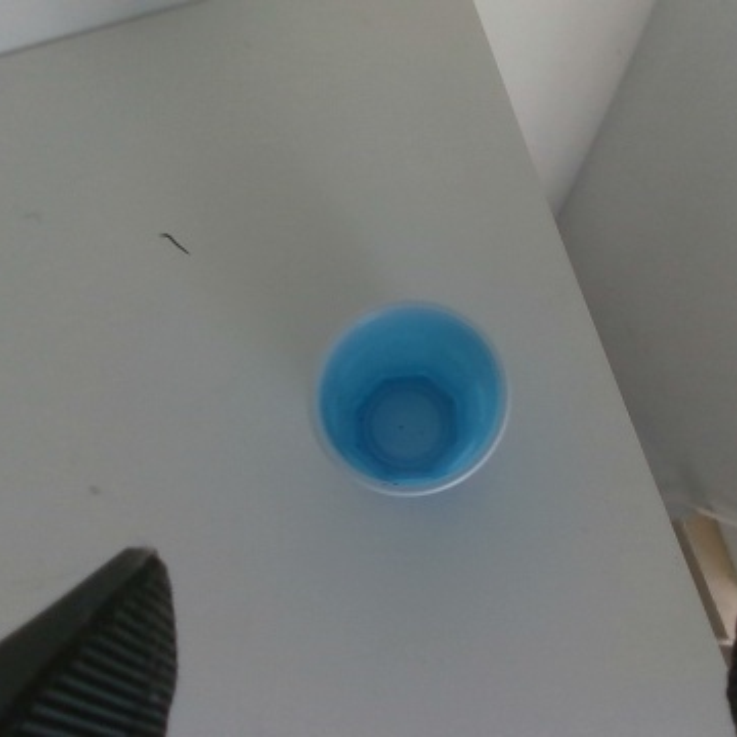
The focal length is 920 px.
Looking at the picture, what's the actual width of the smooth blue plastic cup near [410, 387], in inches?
Close to 2.8 in.
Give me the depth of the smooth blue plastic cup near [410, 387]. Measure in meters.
The smooth blue plastic cup near [410, 387] sits about 0.414 m away.
